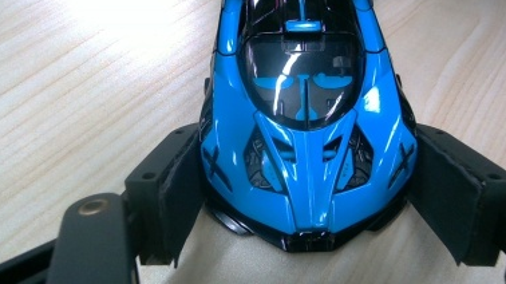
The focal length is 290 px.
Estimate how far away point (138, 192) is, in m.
0.06
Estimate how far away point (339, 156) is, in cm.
7.7
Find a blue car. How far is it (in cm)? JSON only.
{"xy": [308, 123], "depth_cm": 8.0}
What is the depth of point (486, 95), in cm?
12.4
